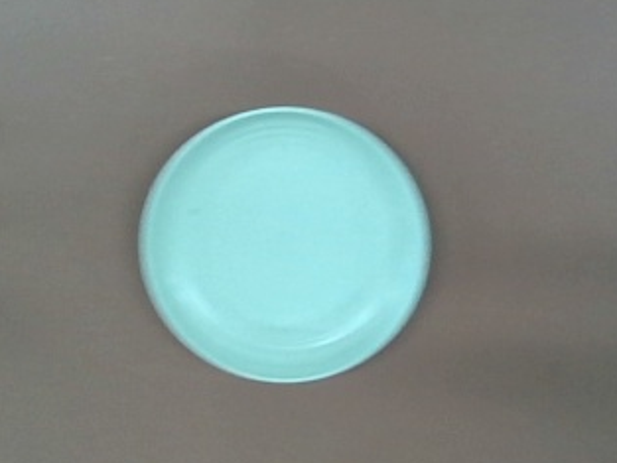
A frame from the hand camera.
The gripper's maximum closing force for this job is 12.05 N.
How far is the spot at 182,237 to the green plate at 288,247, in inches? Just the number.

3.0

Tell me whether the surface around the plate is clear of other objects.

Yes, it's clear.

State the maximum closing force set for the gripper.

The maximum closing force is 12.05 N.

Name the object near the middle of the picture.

It is a round, pale turquoise plate.

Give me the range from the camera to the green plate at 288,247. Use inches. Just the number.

21.8

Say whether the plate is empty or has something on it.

The plate is empty.

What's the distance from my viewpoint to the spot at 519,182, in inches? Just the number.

21.4

